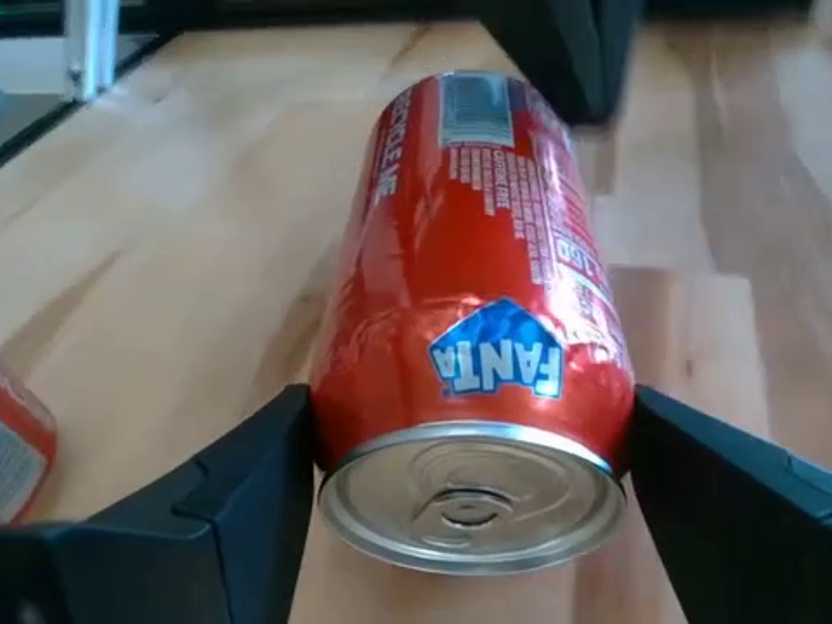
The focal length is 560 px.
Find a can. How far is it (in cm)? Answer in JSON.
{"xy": [475, 387], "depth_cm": 8.4}
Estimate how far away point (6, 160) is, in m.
0.309
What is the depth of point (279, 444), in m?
0.078
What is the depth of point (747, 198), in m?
0.205
